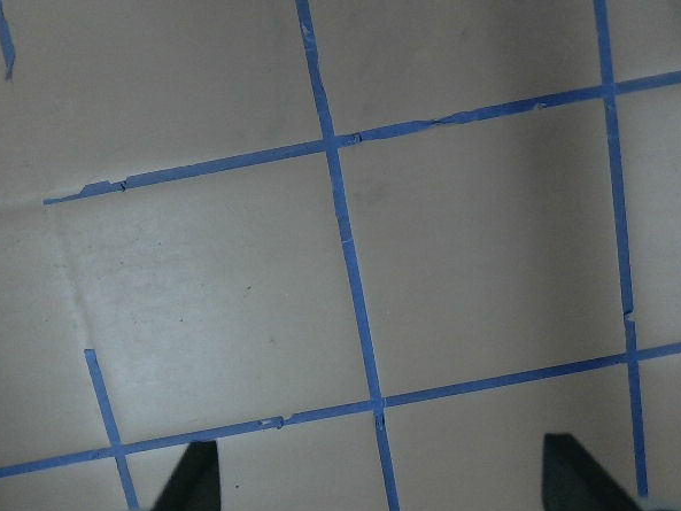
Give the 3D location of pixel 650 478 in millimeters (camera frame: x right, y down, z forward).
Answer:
(300, 216, 514)

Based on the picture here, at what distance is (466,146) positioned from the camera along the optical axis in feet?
1.50

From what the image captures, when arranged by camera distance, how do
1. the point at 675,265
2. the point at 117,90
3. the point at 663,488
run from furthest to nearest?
the point at 663,488
the point at 675,265
the point at 117,90

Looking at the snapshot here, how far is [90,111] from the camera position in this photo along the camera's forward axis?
44.5 centimetres

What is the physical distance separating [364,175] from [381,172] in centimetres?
1.5

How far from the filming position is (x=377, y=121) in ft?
1.48

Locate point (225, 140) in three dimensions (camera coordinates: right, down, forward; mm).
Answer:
(-97, -97, 452)

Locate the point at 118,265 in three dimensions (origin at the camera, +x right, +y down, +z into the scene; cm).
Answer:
(-19.5, 0.9, 46.8)

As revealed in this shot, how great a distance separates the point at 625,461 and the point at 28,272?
0.58 meters

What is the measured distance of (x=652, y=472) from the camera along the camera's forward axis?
0.51 m

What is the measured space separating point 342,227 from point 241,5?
200 millimetres

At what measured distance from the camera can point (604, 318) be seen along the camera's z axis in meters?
0.48

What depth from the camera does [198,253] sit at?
0.47 m

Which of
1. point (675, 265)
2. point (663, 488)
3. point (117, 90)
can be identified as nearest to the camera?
point (117, 90)

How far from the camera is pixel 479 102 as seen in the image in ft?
1.48

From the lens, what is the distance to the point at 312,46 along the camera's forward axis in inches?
17.30

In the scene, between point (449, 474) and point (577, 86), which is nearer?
point (577, 86)

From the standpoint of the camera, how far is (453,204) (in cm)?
46.4

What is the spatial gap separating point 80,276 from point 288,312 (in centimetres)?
18.6

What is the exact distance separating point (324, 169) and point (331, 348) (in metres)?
0.16

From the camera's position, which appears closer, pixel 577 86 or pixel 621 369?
pixel 577 86

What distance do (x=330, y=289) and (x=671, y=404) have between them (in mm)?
339
